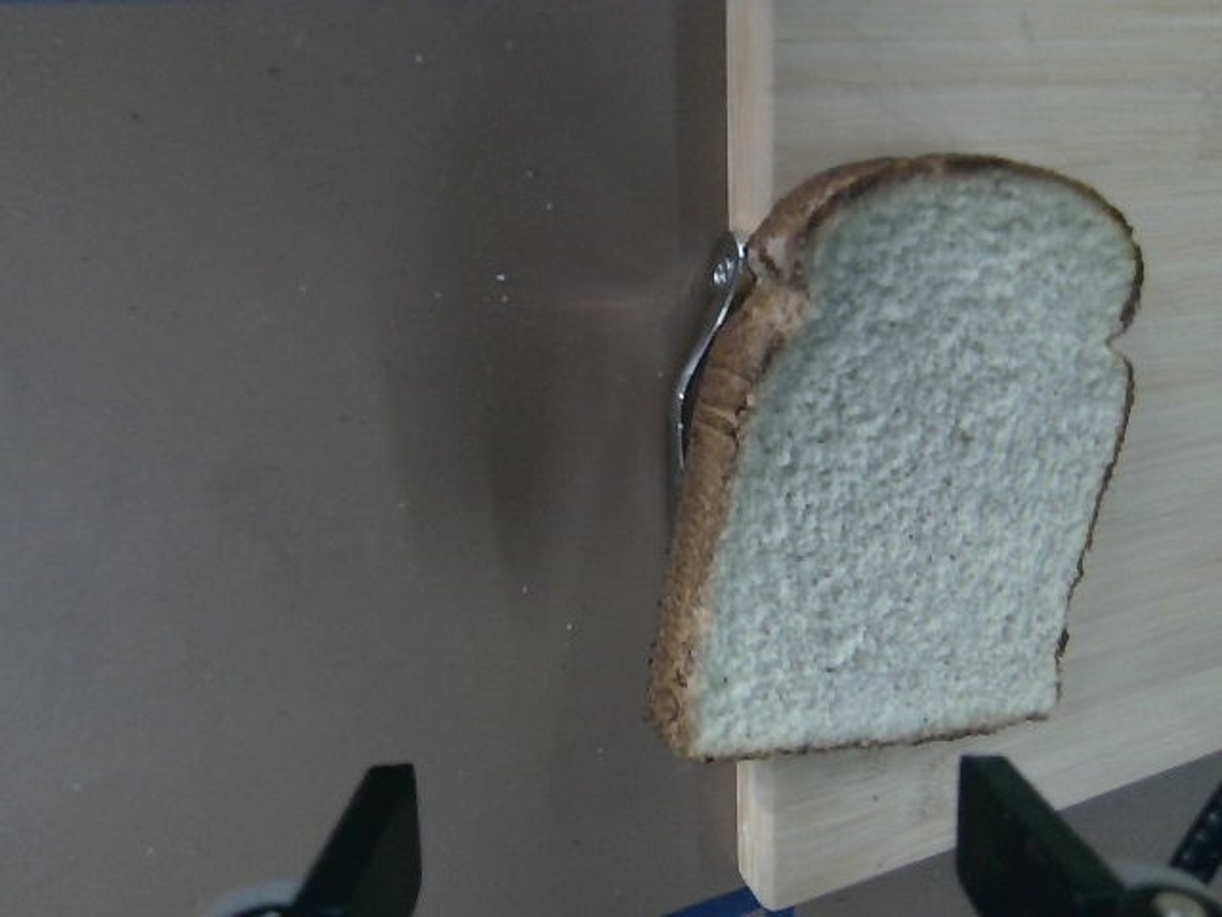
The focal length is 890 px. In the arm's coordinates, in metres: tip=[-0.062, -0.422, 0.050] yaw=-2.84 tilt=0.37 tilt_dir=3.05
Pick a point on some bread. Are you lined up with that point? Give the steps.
Bread: at (913, 396)
Where the gripper would land: (588, 651)
Offset right in the picture: about 0.064 m
Offset up in the picture: about 0.061 m
Picture right, in the arm's axes = (cos(yaw), sin(yaw)) = (cos(-2.84), sin(-2.84)) = (-0.955, -0.297)
Picture up, in the arm's axes = (-sin(yaw), cos(yaw)) = (0.297, -0.955)
Move = offset right * picture right + offset up * picture up = 0.064 * (-0.955, -0.297) + 0.061 * (0.297, -0.955) = (-0.043, -0.077) m
New position = tip + move = (-0.062, -0.422) + (-0.043, -0.077) = (-0.105, -0.499) m
Length of the move = sqrt((-0.043)^2 + (-0.077)^2) = 0.088 m
Lined up (within 0.02 m)? 0.088 >= 0.02, so no
